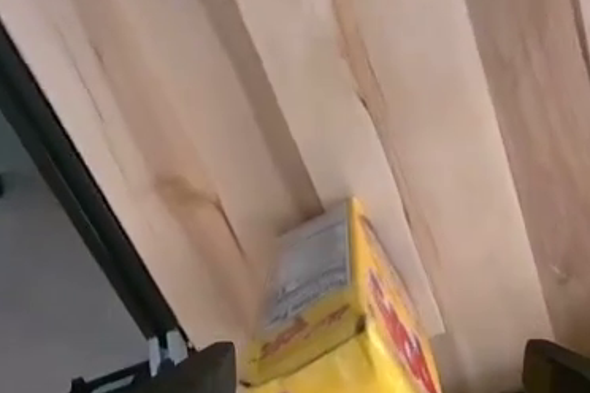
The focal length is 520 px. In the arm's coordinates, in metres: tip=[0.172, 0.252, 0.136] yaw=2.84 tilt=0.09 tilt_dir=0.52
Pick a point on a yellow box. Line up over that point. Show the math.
Yellow box: at (359, 376)
Going straight down, the gripper lands at: (380, 184)
Error right in the image ≈ -0.006 m
Error up in the image ≈ -0.021 m
Image right, in the arm's axes = (cos(yaw), sin(yaw)) = (cos(2.84), sin(2.84)) = (-0.955, 0.297)
Image up, in the arm's axes = (-sin(yaw), cos(yaw)) = (-0.297, -0.955)
Move = error right * image right + error up * image up = -0.006 * (-0.955, 0.297) + (-0.021) * (-0.297, -0.955) = (0.012, 0.018) m
Target = tip + move = (0.172, 0.252) + (0.012, 0.018) = (0.184, 0.270) m
Length of the move = sqrt(0.012^2 + 0.018^2) = 0.022 m
Lined up to begin with (within 0.02 m)? 0.022 >= 0.02, so no
